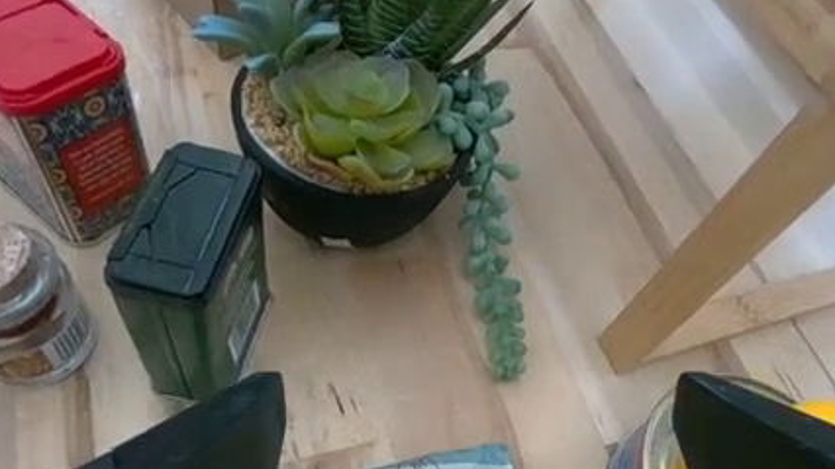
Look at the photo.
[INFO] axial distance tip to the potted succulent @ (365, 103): 153 mm
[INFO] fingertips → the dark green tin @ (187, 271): 114 mm
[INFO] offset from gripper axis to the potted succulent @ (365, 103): left: 34 mm and up: 42 mm
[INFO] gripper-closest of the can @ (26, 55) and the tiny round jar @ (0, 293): the tiny round jar
